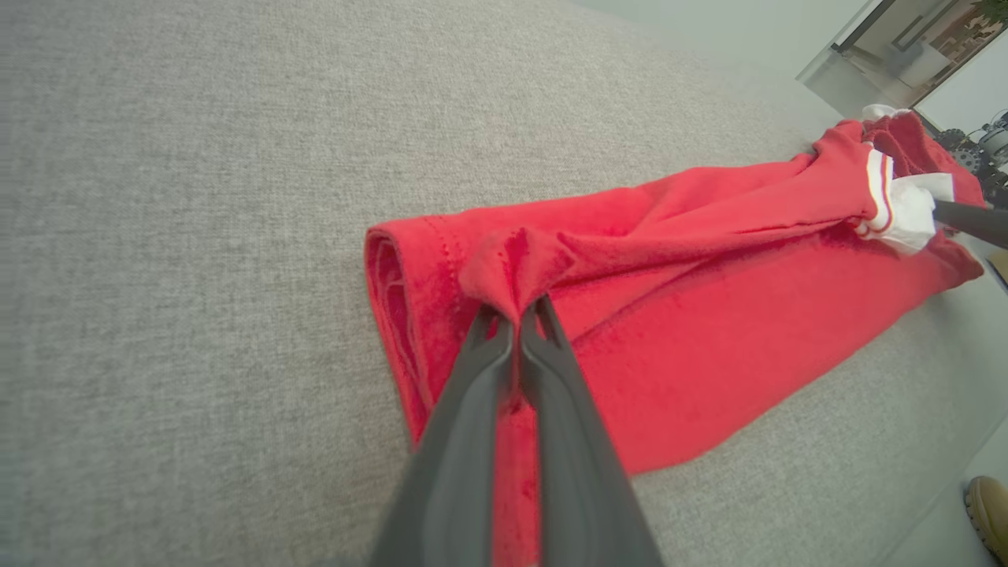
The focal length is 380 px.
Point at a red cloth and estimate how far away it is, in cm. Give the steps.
Position in the image: (712, 276)
Endpoints: (660, 179), (718, 442)
Apparent span = √((718 − 660)² + (442 − 179)²) = 269 px
Physical span ≈ 12.1 cm
Distance from the camera = focal length × physical span ÷ apparent span = 380 × 12.1 ÷ 269 = 17.1 cm
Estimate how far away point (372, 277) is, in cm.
12.1
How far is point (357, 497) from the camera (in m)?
0.097
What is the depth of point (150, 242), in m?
0.106
